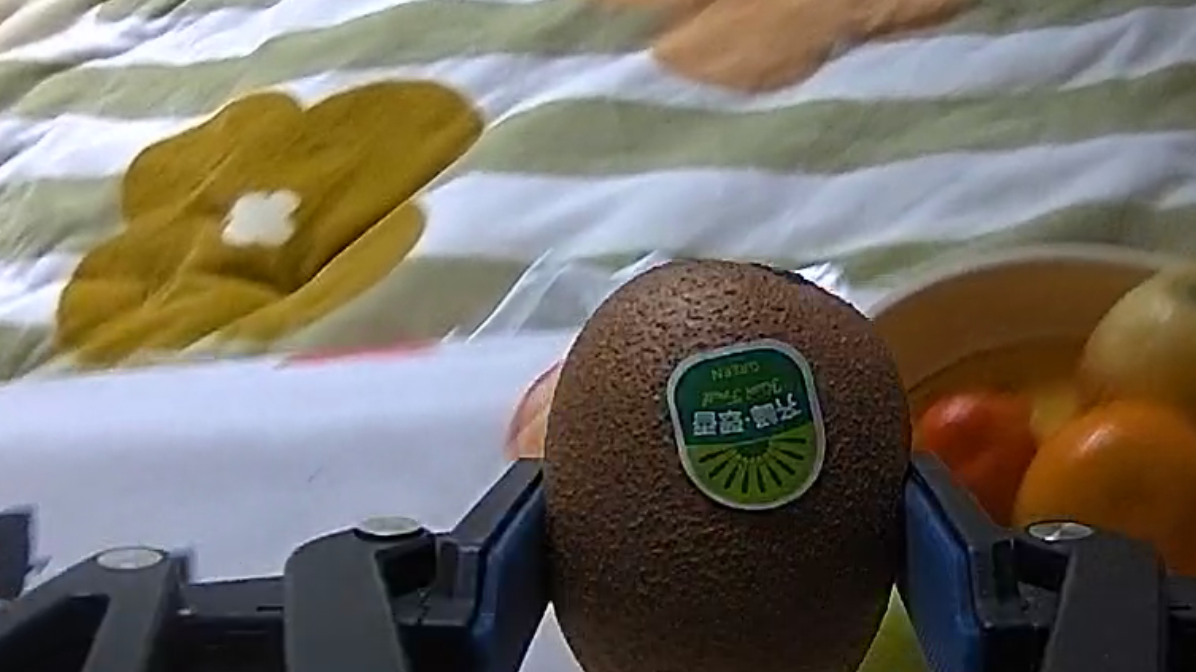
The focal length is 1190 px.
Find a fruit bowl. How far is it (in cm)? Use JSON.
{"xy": [1007, 321], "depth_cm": 38.0}
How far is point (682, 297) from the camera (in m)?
0.140
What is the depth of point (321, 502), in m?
0.353
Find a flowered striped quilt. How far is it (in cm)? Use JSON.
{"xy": [258, 64], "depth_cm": 83.6}
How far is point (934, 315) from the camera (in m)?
0.372
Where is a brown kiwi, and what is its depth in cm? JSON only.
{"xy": [726, 521], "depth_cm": 12.5}
